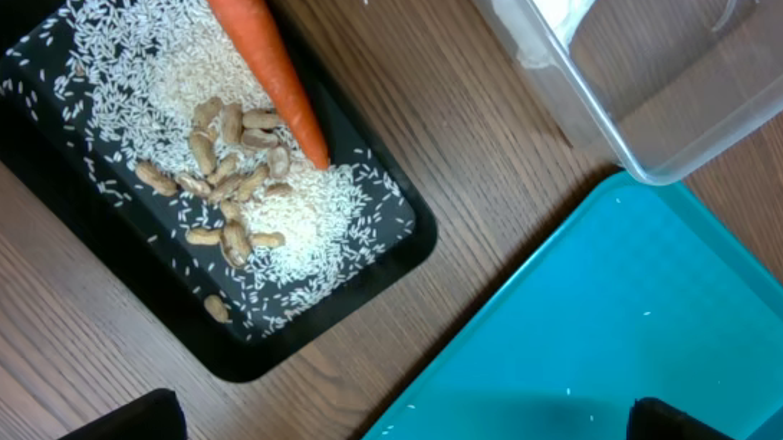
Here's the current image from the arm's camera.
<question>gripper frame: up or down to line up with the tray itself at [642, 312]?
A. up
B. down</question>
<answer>B.</answer>
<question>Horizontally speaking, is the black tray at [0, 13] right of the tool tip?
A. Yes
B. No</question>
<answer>B.</answer>
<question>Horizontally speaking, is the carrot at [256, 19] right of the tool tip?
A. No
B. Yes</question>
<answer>A.</answer>
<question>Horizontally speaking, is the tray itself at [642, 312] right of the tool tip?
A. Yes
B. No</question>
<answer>A.</answer>
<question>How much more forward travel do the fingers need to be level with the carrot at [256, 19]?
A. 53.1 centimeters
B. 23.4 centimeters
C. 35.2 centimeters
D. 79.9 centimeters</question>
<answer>B.</answer>
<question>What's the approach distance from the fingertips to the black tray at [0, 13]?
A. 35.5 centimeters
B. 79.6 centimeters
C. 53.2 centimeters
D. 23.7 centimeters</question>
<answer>D.</answer>
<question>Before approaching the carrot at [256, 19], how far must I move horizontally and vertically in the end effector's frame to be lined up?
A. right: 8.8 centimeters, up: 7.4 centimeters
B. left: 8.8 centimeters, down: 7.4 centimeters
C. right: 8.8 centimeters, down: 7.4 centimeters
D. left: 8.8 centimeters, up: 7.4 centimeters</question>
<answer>D.</answer>
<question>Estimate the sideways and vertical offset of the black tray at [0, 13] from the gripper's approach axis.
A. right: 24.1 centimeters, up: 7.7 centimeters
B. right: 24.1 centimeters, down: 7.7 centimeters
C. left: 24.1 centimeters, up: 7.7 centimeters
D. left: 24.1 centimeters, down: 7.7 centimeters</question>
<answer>C.</answer>
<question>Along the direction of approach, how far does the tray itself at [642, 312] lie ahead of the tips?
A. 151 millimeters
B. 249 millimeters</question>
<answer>B.</answer>
